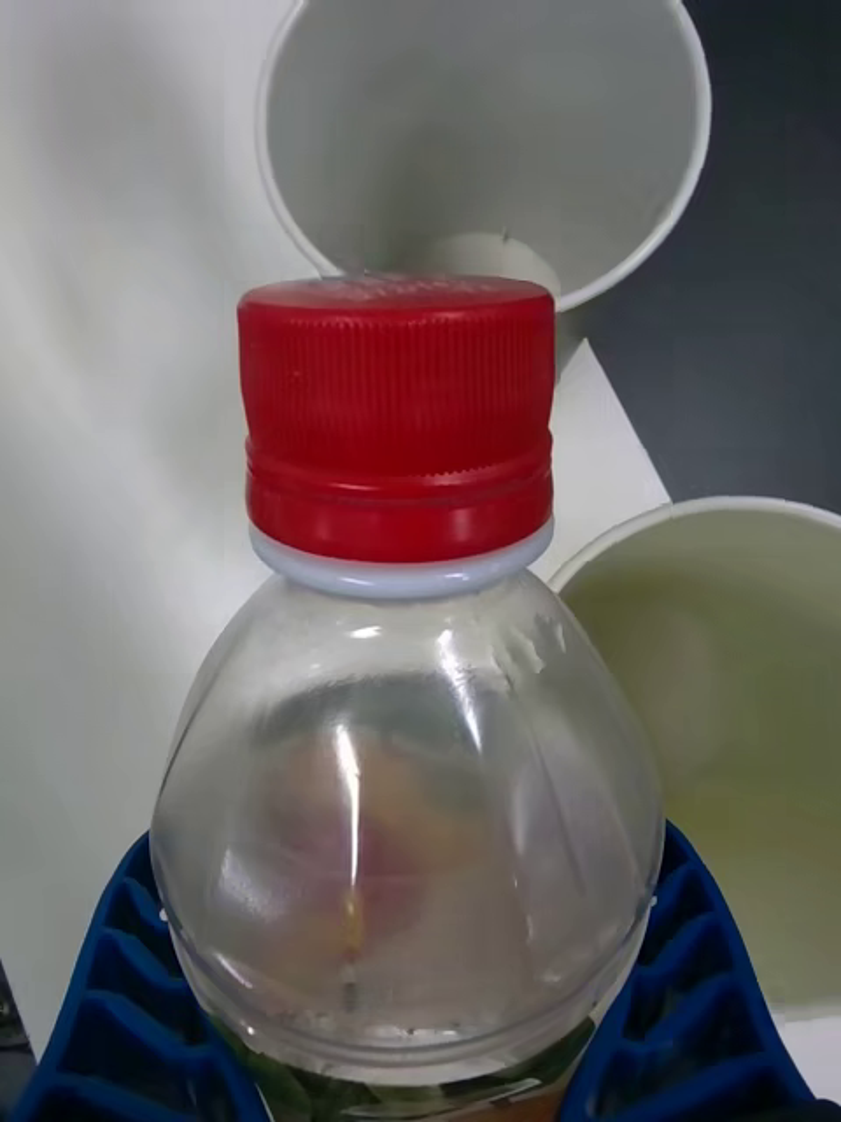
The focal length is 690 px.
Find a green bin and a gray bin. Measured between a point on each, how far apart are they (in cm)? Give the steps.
Green bin: at (756, 702), depth ≈ 47.5 cm
Gray bin: at (675, 195), depth ≈ 30.6 cm
Offset across the image ≈ 28.7 cm
Depth offset = 47.5 - 30.6 = 16.9 cm
Straight-line distance = √(offset across the image² + depth offset²) = √(28.7² + 16.9²) = 33.3 cm
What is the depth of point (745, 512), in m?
0.284
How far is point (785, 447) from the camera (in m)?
0.525
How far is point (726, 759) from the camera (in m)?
0.486
